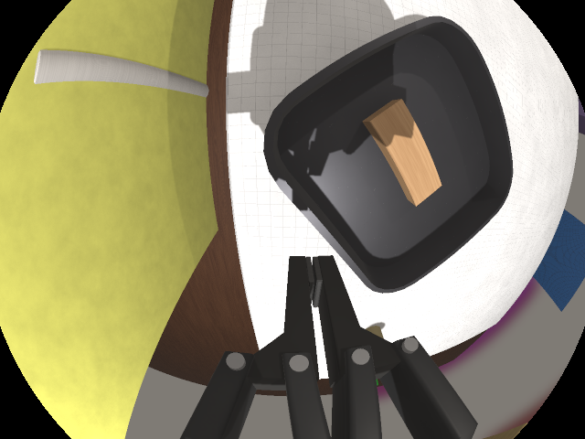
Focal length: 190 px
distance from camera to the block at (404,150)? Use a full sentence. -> From the viewpoint of this photo, the block at (404,150) is 10.9 centimetres away.
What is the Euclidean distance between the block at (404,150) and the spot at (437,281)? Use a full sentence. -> From the block at (404,150) to the spot at (437,281) it is 19.3 centimetres.
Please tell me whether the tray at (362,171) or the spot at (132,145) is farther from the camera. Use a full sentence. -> Of the tray at (362,171) and the spot at (132,145), the one with the larger depth is the spot at (132,145).
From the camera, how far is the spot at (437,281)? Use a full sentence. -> The camera sees the spot at (437,281) at a depth of 19.6 centimetres.
